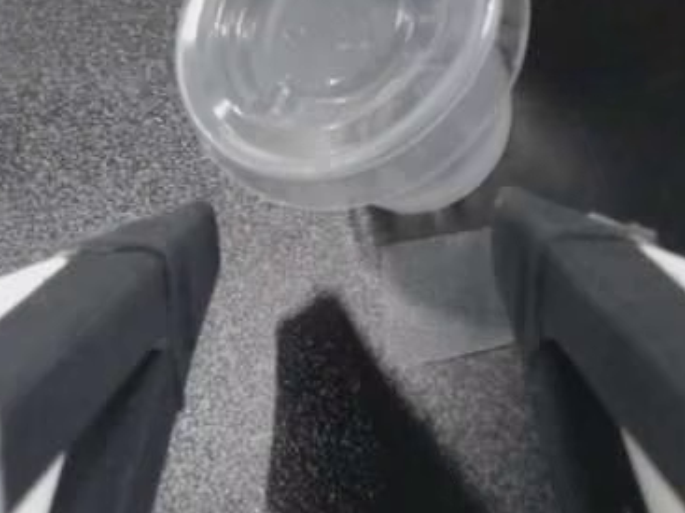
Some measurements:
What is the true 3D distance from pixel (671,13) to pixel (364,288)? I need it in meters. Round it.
~0.05 m
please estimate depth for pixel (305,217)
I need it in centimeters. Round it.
~16 cm
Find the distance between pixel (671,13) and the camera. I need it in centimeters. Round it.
~15 cm
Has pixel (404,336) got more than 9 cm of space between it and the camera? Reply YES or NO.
YES
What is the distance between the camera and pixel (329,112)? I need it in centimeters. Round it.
~12 cm
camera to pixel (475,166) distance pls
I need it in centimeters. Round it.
~15 cm
